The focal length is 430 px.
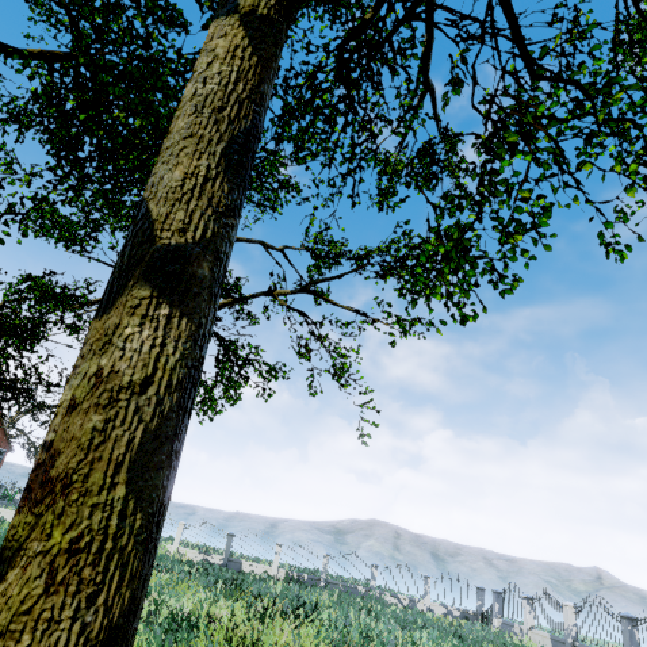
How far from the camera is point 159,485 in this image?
8.81ft

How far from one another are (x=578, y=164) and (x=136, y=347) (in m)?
10.1

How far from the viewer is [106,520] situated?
7.95ft

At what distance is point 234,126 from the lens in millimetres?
3692

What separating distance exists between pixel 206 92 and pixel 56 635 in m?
3.94

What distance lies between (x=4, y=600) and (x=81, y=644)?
0.49 meters

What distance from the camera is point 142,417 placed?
268 centimetres

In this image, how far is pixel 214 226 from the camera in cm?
335

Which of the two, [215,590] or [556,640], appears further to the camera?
[556,640]

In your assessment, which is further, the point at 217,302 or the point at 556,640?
the point at 556,640

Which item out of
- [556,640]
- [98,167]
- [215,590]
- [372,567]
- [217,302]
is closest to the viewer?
[217,302]

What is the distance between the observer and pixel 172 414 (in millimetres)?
2816

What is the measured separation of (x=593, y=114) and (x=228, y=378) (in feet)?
80.1

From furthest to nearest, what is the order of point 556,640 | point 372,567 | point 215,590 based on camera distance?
point 372,567
point 556,640
point 215,590

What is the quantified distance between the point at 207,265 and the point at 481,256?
25.1 ft

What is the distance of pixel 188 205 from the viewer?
3.28m

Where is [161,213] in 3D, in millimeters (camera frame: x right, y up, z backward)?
(-1220, 823, -3182)

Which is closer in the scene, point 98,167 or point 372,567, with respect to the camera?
point 98,167

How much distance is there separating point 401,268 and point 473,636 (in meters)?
17.7

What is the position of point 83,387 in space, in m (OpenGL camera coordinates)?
(-1.56, -0.41, -2.69)

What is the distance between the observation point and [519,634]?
1993 centimetres

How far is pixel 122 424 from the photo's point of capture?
2.61m

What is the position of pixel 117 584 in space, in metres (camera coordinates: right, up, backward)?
(-1.20, -1.50, -2.39)
